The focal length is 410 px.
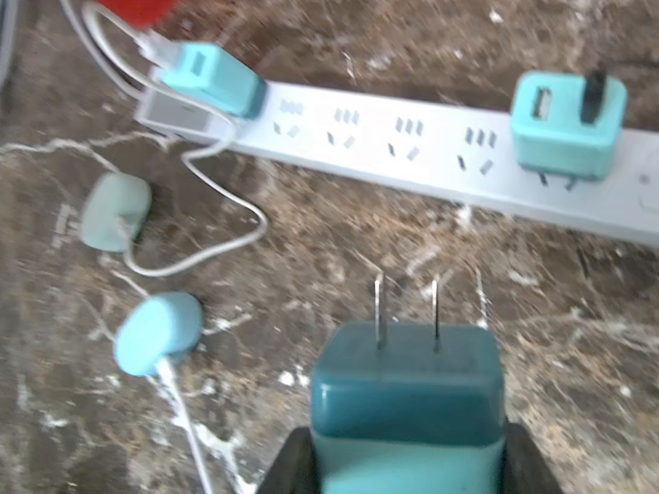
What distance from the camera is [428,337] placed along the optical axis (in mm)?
97

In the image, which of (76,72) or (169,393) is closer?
(169,393)

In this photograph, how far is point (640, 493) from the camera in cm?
17.1

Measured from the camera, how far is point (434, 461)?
84 millimetres

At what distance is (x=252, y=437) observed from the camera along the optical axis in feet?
0.937

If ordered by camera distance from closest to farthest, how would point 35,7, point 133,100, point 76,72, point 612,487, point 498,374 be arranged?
point 498,374 → point 612,487 → point 133,100 → point 76,72 → point 35,7

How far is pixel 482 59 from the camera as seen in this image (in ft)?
0.775

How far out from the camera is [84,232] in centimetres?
35.8

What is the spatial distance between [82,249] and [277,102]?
235 millimetres

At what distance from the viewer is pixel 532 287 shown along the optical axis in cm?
20.6

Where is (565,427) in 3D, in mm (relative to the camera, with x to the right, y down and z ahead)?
(117, 84, 190)

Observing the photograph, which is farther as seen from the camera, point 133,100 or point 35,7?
point 35,7

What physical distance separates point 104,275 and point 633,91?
1.333 ft

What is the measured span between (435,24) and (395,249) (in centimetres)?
14.3

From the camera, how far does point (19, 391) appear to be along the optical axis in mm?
414

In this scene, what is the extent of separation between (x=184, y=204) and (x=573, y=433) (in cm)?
30.4

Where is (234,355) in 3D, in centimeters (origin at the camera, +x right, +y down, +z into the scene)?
(-6.0, 6.7, 30.2)

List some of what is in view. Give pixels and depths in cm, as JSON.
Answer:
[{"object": "light blue bluetooth headset case", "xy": [157, 330], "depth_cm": 30.4}, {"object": "mint case", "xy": [116, 218], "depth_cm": 34.6}, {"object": "teal charger plug", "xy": [408, 441], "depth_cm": 8.4}, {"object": "grey power strip", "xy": [457, 155], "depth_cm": 20.5}]
